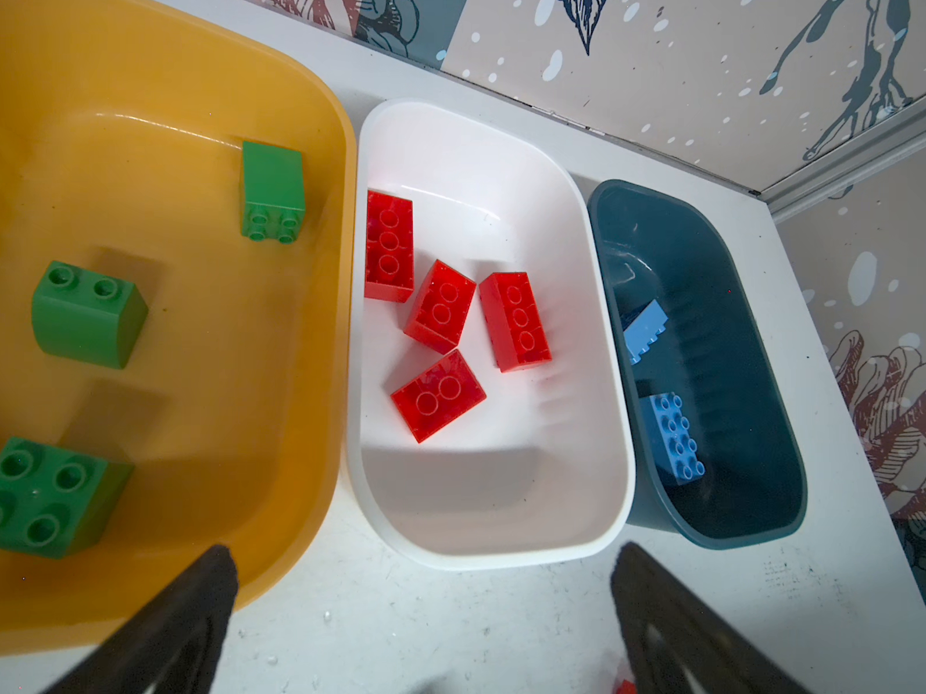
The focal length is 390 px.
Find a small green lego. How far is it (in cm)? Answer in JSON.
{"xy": [270, 192], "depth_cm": 21.5}
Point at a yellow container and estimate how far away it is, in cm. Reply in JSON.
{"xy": [61, 119], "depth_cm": 20.6}
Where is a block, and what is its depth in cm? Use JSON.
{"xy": [46, 499], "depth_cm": 13.5}
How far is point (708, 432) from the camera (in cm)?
33.6
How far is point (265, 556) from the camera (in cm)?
14.5
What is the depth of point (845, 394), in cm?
52.7
